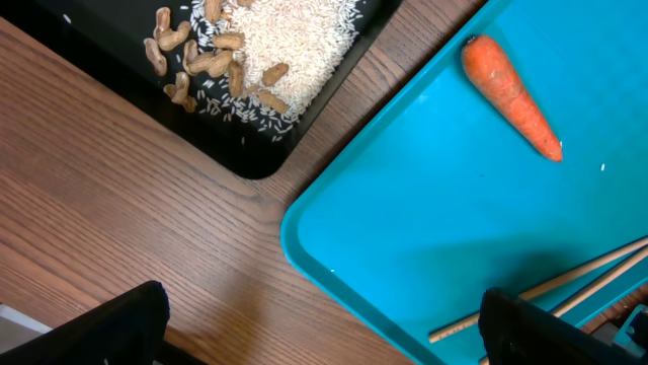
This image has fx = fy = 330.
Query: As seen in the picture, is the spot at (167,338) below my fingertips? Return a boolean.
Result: true
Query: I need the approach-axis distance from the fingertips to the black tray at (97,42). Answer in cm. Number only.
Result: 21
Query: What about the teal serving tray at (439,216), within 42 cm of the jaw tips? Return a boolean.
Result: true
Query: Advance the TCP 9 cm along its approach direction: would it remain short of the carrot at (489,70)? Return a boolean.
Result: true
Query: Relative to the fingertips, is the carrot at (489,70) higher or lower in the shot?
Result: higher
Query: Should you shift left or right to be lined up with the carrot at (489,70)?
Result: right
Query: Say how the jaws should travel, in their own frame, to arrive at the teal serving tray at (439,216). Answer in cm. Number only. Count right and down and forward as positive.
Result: 11, 9, 19
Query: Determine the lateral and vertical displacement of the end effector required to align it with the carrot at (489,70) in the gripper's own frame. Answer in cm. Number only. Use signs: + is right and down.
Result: 12, -4
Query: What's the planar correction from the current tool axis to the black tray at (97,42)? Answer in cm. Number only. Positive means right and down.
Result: -18, -6
